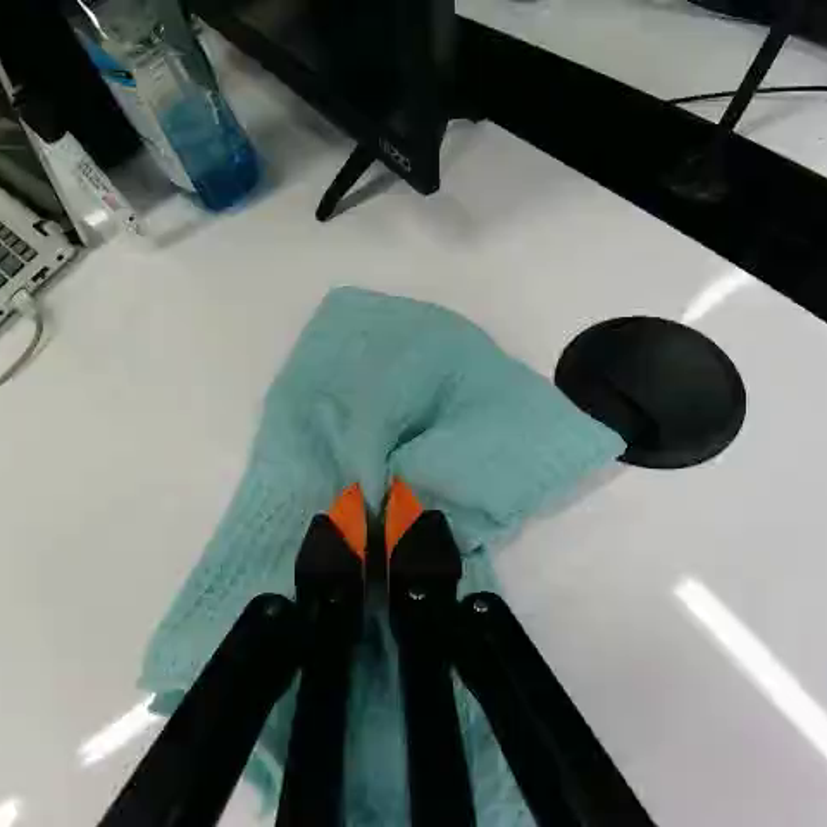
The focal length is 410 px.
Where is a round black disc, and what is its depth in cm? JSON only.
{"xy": [650, 393], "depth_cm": 21.4}
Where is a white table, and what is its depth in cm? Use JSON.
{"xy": [30, 569], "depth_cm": 23.7}
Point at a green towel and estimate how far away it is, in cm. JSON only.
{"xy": [373, 362], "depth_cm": 23.6}
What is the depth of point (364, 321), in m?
0.25
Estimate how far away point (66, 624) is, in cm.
22.0
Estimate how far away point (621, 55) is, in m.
0.31
